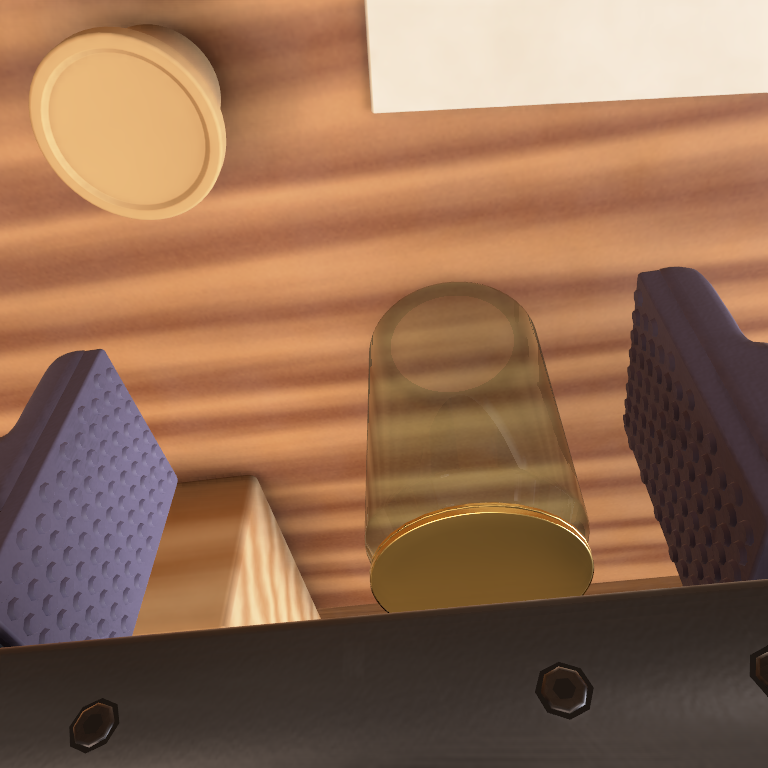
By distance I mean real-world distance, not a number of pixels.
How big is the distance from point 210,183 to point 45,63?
0.071 m

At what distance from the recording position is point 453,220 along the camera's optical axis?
352 mm

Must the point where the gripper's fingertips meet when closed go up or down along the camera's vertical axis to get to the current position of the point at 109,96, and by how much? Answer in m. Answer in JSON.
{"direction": "up", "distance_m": 0.111}

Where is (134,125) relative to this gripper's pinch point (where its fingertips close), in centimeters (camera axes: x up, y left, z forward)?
(10.3, 9.7, 13.5)

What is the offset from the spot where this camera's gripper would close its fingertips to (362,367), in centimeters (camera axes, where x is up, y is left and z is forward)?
(1.1, 1.2, 28.7)

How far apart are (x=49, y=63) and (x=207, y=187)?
0.228 feet

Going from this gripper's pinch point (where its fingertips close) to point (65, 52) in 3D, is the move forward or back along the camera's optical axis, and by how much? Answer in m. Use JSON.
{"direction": "forward", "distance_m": 0.115}

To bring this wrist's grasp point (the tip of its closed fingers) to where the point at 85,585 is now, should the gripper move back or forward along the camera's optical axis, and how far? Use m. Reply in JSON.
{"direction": "back", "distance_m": 0.022}

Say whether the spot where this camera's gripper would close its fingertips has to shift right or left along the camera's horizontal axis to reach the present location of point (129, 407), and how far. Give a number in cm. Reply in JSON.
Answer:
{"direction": "left", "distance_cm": 4.7}

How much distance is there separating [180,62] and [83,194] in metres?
0.072

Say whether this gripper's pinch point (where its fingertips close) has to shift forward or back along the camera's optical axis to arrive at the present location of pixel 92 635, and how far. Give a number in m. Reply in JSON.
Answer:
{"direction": "back", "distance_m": 0.022}

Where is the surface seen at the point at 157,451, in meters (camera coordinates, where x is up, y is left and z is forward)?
(-0.014, 0.046, 0.139)

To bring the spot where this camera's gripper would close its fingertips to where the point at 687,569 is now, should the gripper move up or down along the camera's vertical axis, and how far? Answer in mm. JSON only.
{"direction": "down", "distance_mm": 28}

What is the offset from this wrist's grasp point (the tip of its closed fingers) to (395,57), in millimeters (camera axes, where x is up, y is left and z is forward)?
(144, -6, 165)

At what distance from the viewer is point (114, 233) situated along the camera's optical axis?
0.357 m

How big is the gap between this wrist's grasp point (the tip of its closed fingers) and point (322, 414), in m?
0.317

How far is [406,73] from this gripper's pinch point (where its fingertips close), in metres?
0.220

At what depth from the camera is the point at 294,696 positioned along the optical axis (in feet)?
0.203

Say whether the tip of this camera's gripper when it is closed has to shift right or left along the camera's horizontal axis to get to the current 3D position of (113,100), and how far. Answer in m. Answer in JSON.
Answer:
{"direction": "left", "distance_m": 0.103}

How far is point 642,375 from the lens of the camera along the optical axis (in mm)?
119
